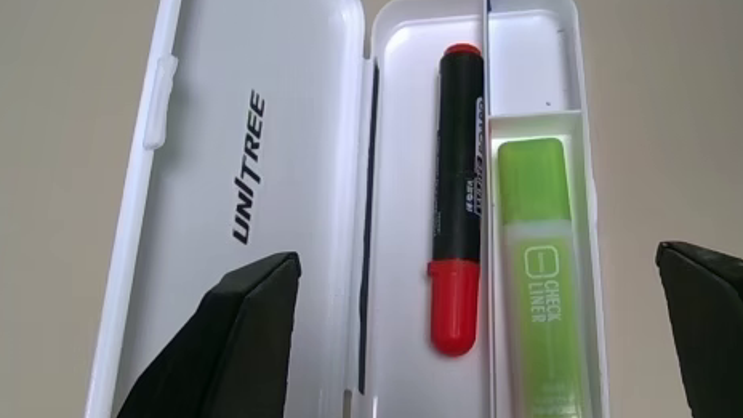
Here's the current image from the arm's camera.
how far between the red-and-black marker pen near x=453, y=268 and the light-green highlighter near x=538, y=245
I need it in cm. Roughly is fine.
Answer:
approx 3cm
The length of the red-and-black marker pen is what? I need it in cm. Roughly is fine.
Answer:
That's around 13cm.
